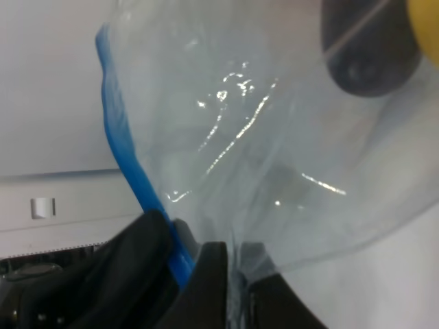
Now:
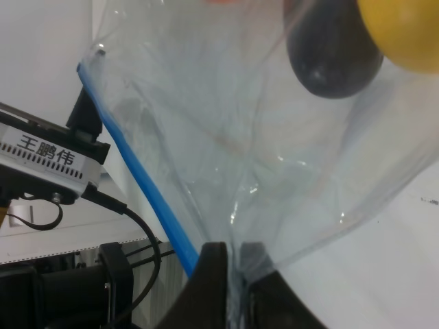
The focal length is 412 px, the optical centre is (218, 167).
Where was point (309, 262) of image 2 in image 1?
[351, 275]
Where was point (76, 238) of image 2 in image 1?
[97, 231]
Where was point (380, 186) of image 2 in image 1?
[436, 196]
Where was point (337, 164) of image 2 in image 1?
[387, 170]
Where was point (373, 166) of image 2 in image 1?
[428, 175]
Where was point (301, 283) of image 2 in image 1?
[341, 296]
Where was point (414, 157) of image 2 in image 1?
out of view
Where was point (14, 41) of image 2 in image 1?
[38, 35]
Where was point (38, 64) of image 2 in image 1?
[62, 58]
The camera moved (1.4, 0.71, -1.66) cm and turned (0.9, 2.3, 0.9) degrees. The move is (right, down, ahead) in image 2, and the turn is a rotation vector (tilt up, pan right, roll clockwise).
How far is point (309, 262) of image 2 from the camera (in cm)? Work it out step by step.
Match in image 1: (351, 275)
Lens distortion: small
Without the rotation = (351, 275) rotated by (-0.9, -2.3, -0.9) degrees = (335, 279)
Shift in x = 335 - 309 = 26 px
Pixels from centre = 335 - 218 = 117 px
Depth = (focal length · move right - pixels from centre · move ahead) / shift = (412 · 1.4 - 117 · (-1.66)) / 26 = (576.8 - (-194.22)) / 26 = 771.02 / 26 = 29.7 cm
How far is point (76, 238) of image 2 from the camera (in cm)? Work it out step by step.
Match in image 1: (97, 231)
Lens distortion: small
Without the rotation = (97, 231) rotated by (-0.9, -2.3, -0.9) degrees = (80, 241)
Shift in x = 80 - 76 = 4 px, too small to triangulate
Depth by eye ≈ 147.4 cm
